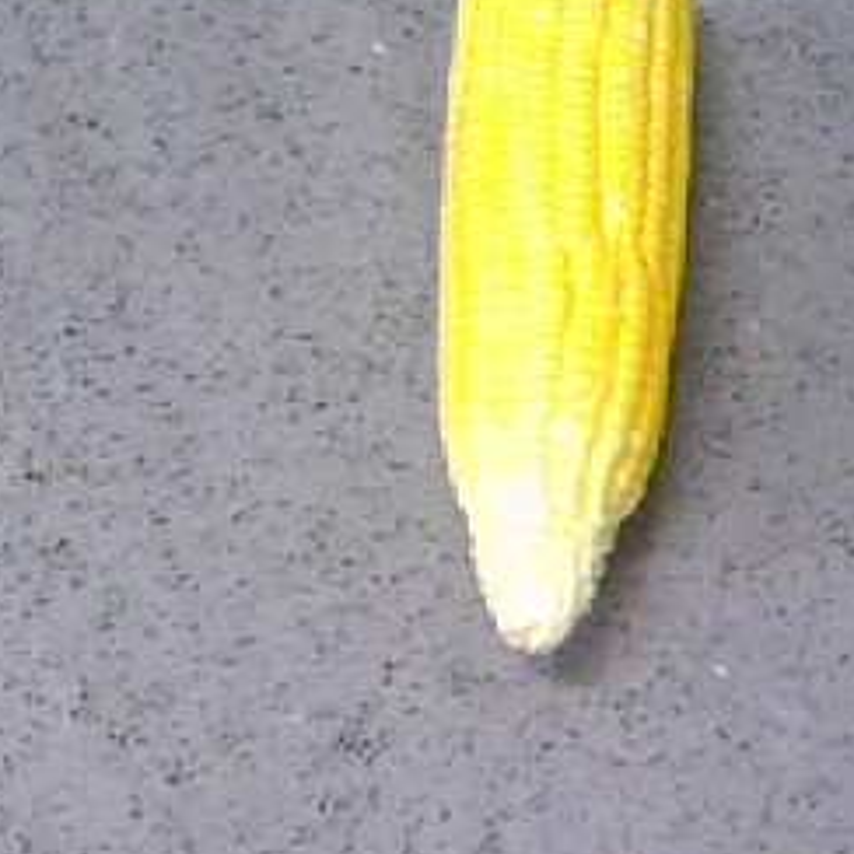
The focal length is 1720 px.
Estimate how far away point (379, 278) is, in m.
0.37
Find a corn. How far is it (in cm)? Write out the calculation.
Position in the image: (572, 75)
Endpoints: (443, 262), (681, 273)
Size in pixels = sqrt((681 - 443)**2 + (273 - 262)**2) = 238 px
Actual size ~ 4.6 cm
Depth = focal length * actual size / size in pixels = 1720 * 4.6 / 238 = 33.2 cm
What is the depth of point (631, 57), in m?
0.34
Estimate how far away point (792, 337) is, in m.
0.36
